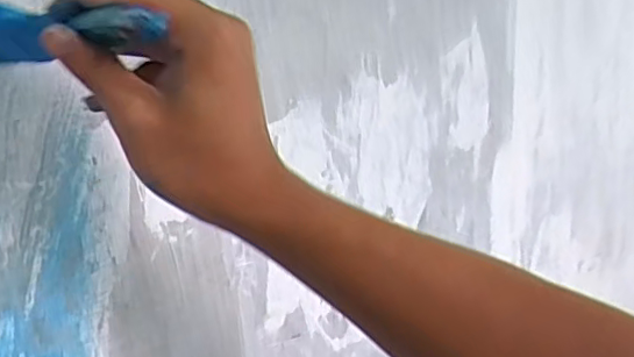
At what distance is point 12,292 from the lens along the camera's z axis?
1.371ft

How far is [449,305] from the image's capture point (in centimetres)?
29.9

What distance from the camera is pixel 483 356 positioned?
11.46 inches

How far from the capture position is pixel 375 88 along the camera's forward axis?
0.631 meters

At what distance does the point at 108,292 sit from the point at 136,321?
34mm

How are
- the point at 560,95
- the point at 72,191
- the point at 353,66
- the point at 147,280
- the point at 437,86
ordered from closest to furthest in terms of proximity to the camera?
the point at 72,191 → the point at 147,280 → the point at 353,66 → the point at 437,86 → the point at 560,95

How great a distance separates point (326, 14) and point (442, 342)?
1.188 feet

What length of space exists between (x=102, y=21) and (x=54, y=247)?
0.659 feet

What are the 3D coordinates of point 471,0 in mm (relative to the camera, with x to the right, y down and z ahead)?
(160, -185, 707)

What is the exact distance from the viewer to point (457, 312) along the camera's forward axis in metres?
0.298

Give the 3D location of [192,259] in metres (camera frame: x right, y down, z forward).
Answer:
(-0.098, 0.064, 0.511)

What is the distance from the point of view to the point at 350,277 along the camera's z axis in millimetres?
315

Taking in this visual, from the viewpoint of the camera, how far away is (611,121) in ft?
3.097

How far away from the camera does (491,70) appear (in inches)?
29.41

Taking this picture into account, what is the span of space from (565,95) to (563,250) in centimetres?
21.1

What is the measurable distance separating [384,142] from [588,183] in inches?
16.51

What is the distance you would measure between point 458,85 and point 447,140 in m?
0.059

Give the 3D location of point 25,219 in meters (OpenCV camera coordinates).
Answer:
(-0.193, 0.027, 0.420)

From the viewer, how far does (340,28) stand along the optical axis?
59.7cm

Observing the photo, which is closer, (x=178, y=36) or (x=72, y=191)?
(x=178, y=36)

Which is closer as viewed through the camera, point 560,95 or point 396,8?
point 396,8

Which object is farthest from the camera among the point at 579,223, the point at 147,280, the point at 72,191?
the point at 579,223

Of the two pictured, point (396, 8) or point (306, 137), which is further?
point (396, 8)
